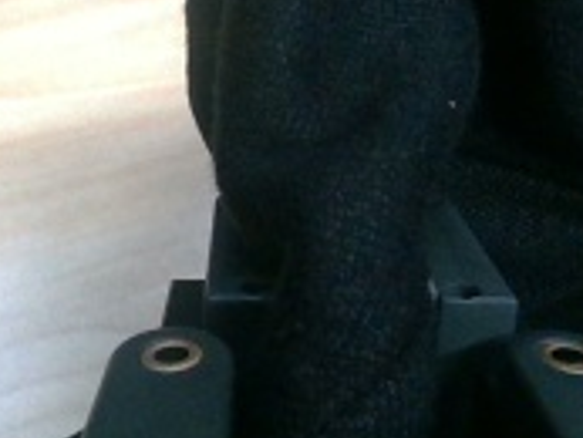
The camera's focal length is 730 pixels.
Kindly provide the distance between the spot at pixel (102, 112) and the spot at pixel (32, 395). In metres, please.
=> 0.110 meters
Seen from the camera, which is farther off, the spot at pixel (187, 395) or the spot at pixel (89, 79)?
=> the spot at pixel (89, 79)
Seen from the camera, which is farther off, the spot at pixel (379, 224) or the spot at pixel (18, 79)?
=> the spot at pixel (18, 79)
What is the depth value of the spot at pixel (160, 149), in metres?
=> 0.270 meters
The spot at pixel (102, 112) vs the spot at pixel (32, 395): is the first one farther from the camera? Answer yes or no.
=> yes
